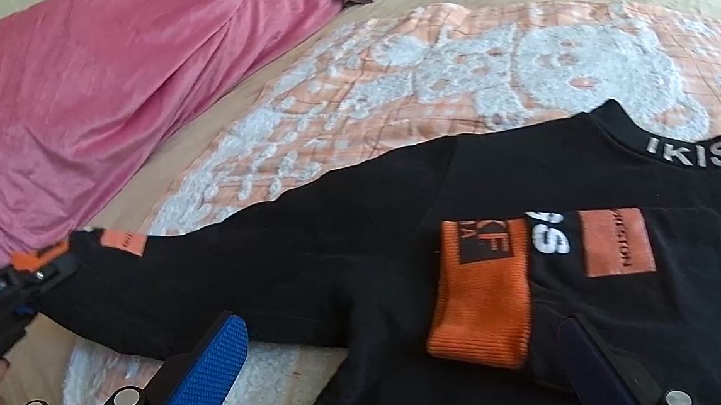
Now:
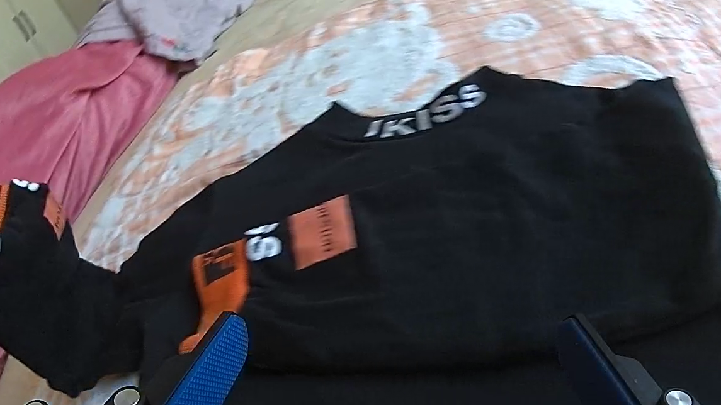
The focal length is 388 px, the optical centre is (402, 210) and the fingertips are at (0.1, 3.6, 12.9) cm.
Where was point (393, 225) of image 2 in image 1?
[689, 258]
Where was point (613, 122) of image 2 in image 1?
out of view
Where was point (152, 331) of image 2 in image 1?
[362, 301]
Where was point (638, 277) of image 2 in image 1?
out of view
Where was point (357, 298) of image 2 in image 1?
[661, 327]
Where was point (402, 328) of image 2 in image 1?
[704, 367]
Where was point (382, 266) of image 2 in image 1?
[684, 300]
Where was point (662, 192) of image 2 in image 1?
out of view
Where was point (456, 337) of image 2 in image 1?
out of view
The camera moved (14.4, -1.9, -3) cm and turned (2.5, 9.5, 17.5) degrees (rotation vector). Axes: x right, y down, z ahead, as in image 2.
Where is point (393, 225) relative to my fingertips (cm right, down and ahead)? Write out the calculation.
In image 1: (689, 258)
Lens distortion: too large to triangulate
Estimated depth ≈ 23.3 cm
Right of the camera = (x - centre x) * depth / focal length = (393 - 402) * 23.3 / 388 = -0.5 cm
Down from the camera = (y - centre y) * depth / focal length = (225 - 210) * 23.3 / 388 = 0.9 cm
Offset = (right, down, depth) - fingertips = (-0.5, 0.9, 23.3) - (0.1, 3.6, 12.9) = (-0.6, -2.7, 10.4) cm
Between the fingers? no
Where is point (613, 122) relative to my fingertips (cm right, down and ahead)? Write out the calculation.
In image 1: out of view, so can't triangulate
Estimated depth ≈ 22.3 cm
Right of the camera ≈ 13.9 cm
Down from the camera ≈ -5.8 cm
Offset = (right, down, depth) - fingertips = (13.9, -5.8, 22.3) - (0.1, 3.6, 12.9) = (13.8, -9.4, 9.4) cm
Between the fingers? no
